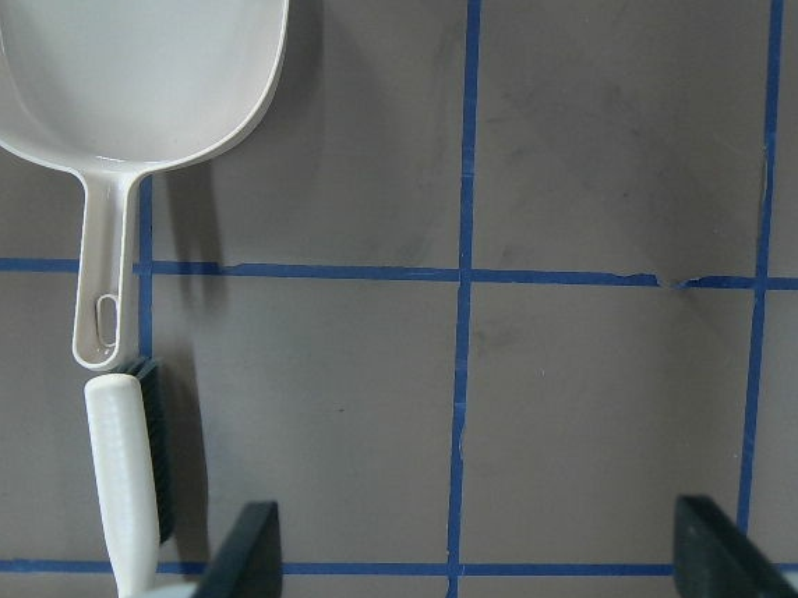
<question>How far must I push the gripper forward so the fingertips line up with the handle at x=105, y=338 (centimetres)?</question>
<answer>approximately 29.0 cm</answer>
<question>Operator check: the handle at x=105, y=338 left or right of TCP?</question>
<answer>left</answer>
